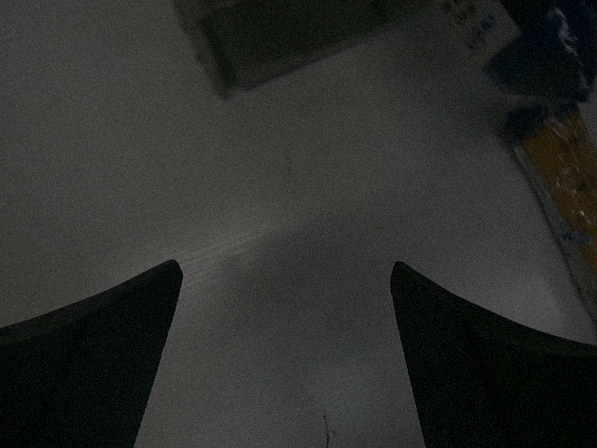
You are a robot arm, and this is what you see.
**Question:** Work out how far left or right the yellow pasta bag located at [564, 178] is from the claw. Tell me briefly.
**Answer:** Estimate: 22.7 centimeters to the right.

